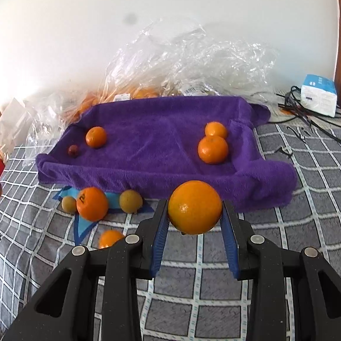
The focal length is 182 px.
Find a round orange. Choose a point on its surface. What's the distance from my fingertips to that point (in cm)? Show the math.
Where the fingertips would meet: pixel (196, 209), depth: about 12.9 cm
Round orange: pixel (195, 207), depth: about 9.7 cm
Forward = object depth - fingertip depth = 9.7 - 12.9 = -3.2 cm
Right of the fingertips: about -0.1 cm
Down from the fingertips: about -1.0 cm
Total distance = sqrt(forward^2 + right^2 + down^2) = sqrt((-3.2)^2 + (-0.1)^2 + (-1.0)^2) = 3.4 cm
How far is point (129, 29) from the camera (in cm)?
37.1
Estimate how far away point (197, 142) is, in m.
0.28
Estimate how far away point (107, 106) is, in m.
0.36
